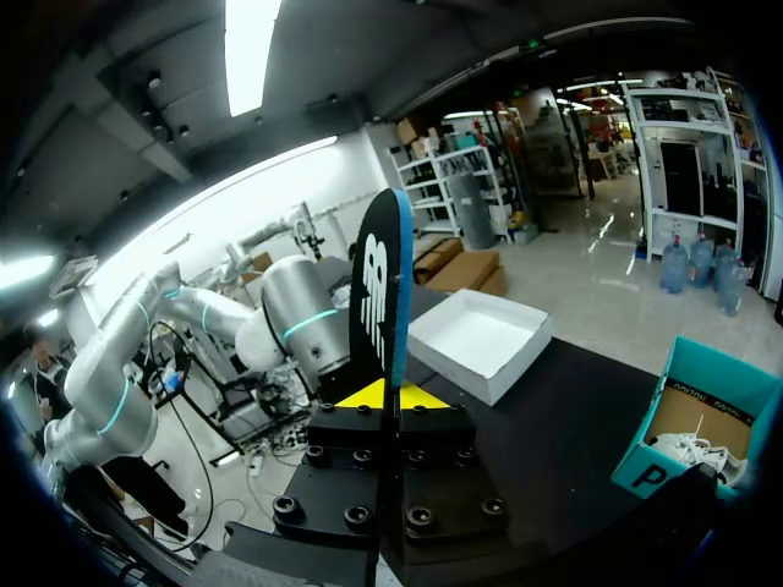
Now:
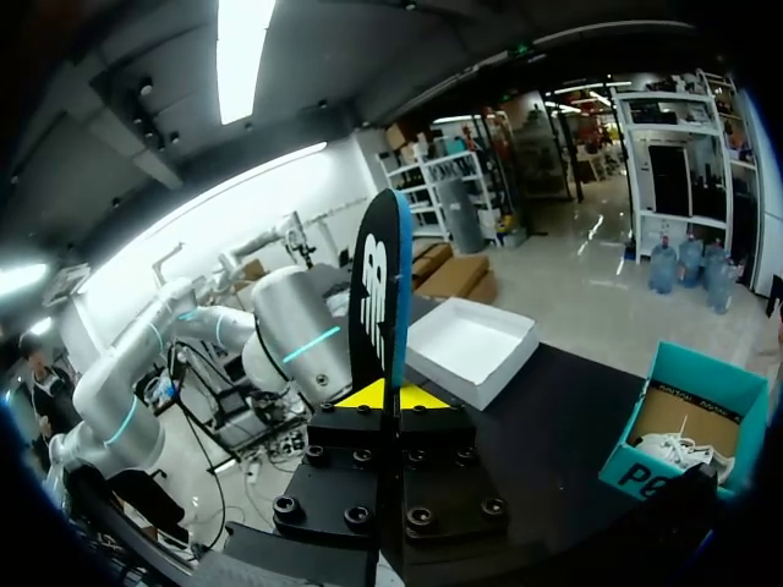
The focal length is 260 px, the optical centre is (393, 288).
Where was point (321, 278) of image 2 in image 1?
[329, 270]
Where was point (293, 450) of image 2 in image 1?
[296, 444]
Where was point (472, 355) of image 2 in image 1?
[482, 348]
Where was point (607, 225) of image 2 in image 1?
[618, 224]
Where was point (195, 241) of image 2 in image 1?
[203, 232]
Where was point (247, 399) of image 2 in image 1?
[252, 391]
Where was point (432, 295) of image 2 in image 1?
[441, 289]
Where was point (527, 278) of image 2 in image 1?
[538, 274]
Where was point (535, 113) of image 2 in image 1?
[546, 109]
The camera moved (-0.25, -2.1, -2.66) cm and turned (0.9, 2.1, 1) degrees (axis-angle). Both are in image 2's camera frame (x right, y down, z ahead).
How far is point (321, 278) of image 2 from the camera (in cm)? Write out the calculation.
Match in image 1: (329, 270)
Lens distortion: small
Without the rotation = (329, 270) rotated by (-0.9, -2.1, -1) degrees = (319, 275)
Disparity in y = 275 - 278 = -3 px, too small to triangulate
Depth by eye ≈ 230.0 cm
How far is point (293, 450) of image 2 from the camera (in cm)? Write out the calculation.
Match in image 1: (296, 444)
Lens distortion: too large to triangulate
Depth by eye ≈ 146.7 cm
